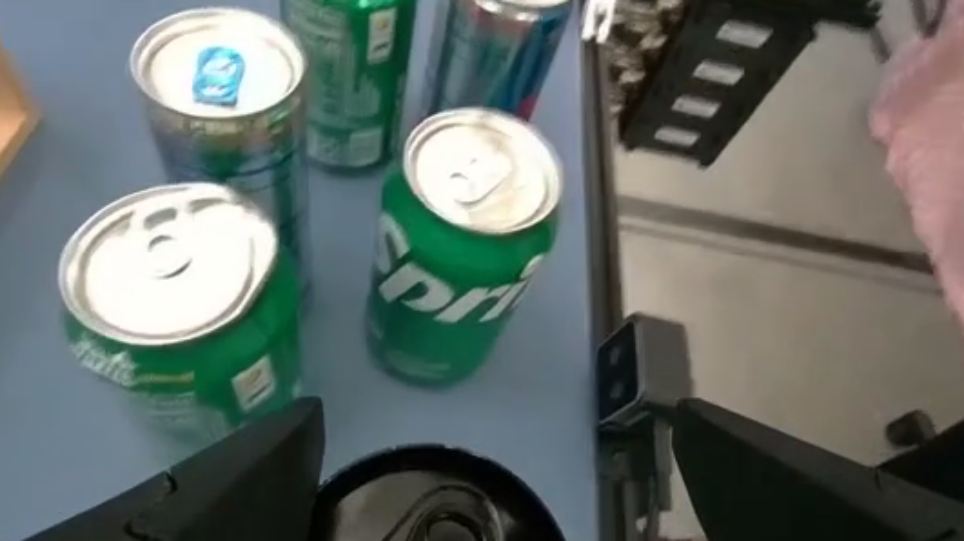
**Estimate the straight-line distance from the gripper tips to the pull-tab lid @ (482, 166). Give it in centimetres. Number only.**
11.3

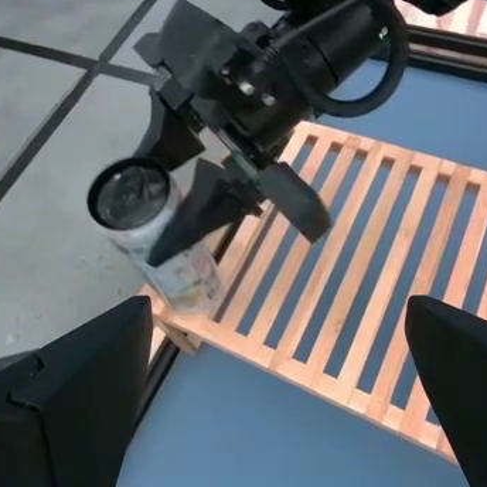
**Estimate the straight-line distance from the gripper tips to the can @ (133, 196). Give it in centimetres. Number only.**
21.3

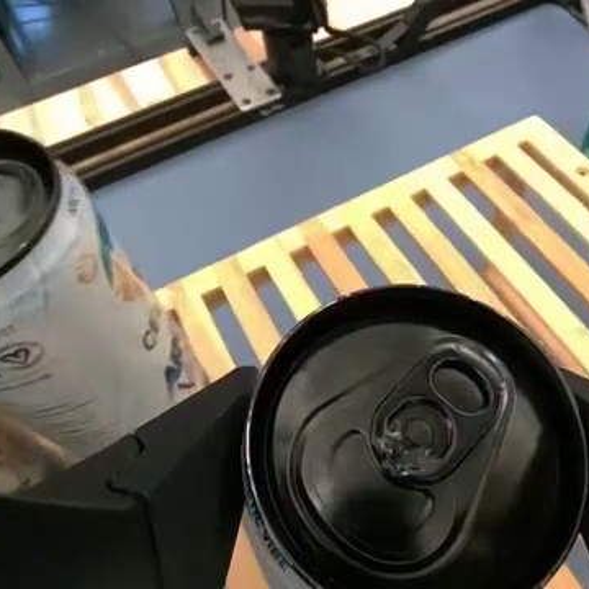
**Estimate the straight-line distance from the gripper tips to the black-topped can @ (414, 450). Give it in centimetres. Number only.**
2.5

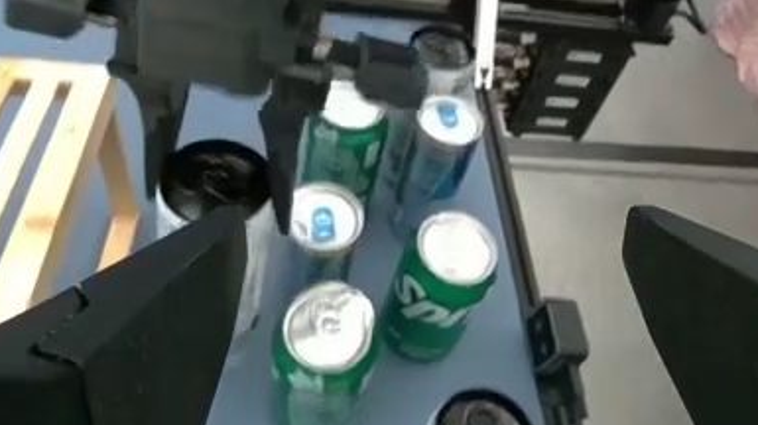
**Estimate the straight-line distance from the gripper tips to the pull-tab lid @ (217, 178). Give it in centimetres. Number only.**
23.0

